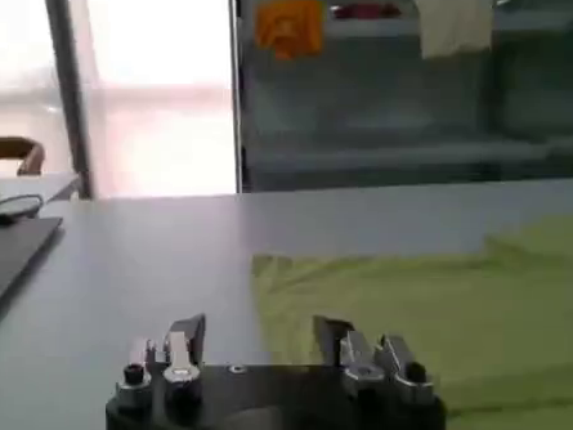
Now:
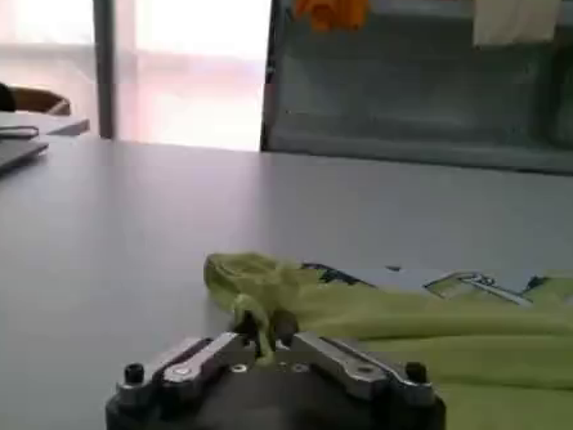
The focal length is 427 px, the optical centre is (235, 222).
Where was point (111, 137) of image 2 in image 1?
[87, 173]
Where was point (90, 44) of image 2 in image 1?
[55, 83]
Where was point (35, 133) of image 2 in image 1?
[40, 203]
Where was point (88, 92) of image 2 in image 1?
[58, 133]
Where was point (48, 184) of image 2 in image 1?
[81, 266]
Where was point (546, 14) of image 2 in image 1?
[482, 26]
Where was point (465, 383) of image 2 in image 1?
[484, 416]
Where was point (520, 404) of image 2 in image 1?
[527, 429]
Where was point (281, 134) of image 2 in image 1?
[257, 157]
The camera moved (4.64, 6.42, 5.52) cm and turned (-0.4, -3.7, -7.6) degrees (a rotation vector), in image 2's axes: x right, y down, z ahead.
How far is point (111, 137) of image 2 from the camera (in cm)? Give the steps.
In image 1: (87, 173)
Lens distortion: small
Without the rotation = (87, 173) rotated by (0.4, 3.7, 7.6) degrees = (125, 154)
Shift in y = 154 − 137 = 17 px
Pixels from centre = 154 − 222 = -68 px
Depth = (focal length × move down − pixels from centre × move ahead) ÷ shift = (427 × 6.42 − (-68) × 5.52) ÷ 17 = (2741.34 − (-375.36)) ÷ 17 = 3116.7 ÷ 17 = 183.3 cm
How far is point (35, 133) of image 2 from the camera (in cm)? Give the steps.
In image 1: (40, 203)
Lens distortion: small
Without the rotation = (40, 203) rotated by (0.4, 3.7, 7.6) degrees = (77, 177)
Shift in y = 177 − 133 = 44 px
Pixels from centre = 177 − 222 = -45 px
Depth = (focal length × move down − pixels from centre × move ahead) ÷ shift = (427 × 6.42 − (-45) × 5.52) ÷ 44 = (2741.34 − (-248.4)) ÷ 44 = 2989.74 ÷ 44 = 67.9 cm
